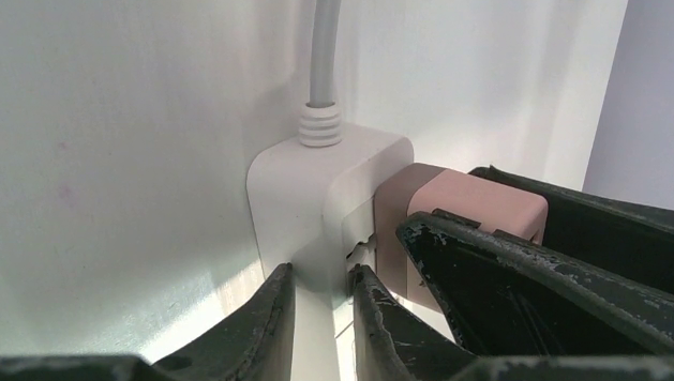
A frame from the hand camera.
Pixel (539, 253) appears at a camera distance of 11.2 centimeters.
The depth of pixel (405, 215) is 13.9 centimeters.
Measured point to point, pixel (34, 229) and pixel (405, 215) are 9.5 centimeters apart.
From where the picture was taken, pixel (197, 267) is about 13.4 centimeters away.
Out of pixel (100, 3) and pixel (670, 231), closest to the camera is pixel (100, 3).
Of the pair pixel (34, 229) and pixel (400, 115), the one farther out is pixel (400, 115).
